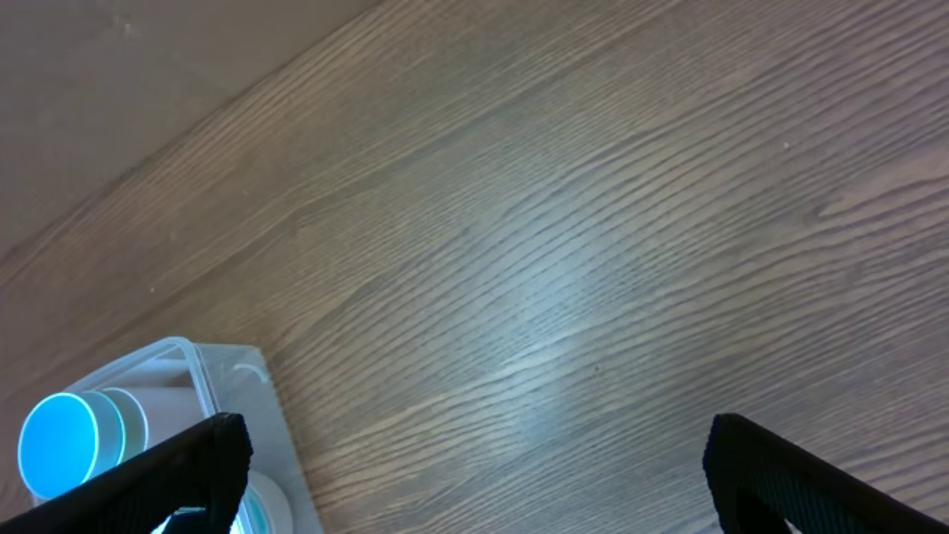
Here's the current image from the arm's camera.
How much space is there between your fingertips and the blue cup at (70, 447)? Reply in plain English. The gap is 417 mm.
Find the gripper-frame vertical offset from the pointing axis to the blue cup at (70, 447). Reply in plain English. It's 205 mm down in the gripper's frame.
